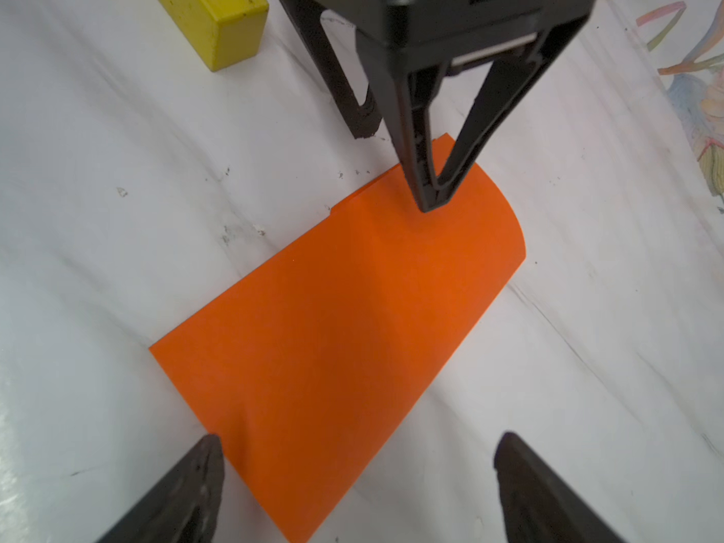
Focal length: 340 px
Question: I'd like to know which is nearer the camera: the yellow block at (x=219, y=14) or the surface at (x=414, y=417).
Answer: The yellow block at (x=219, y=14)

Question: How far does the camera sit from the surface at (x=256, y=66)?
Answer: About 17.5 cm

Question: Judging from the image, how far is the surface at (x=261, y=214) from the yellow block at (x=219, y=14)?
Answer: About 8.0 cm

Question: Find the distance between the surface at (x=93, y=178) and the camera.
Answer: About 13.2 cm

